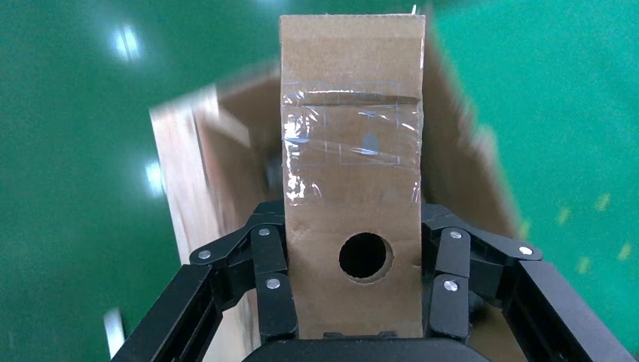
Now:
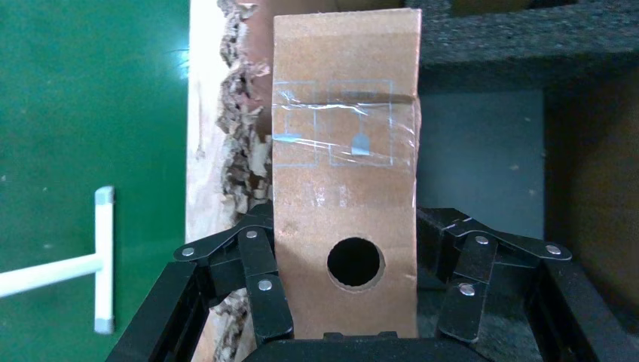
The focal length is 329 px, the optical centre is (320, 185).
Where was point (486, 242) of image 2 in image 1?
on the gripper
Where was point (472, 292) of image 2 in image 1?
on the gripper
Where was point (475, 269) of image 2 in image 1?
on the gripper
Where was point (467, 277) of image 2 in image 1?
on the gripper
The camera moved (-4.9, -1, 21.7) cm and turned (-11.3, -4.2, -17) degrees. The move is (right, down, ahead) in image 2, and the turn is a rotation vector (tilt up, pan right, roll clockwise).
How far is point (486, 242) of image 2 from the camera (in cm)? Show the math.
Match in image 1: it moves with the camera, so can't triangulate
Depth by eye: about 11.2 cm
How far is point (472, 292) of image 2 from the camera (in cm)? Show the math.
Match in image 1: it moves with the camera, so can't triangulate
Depth by eye: about 8.9 cm
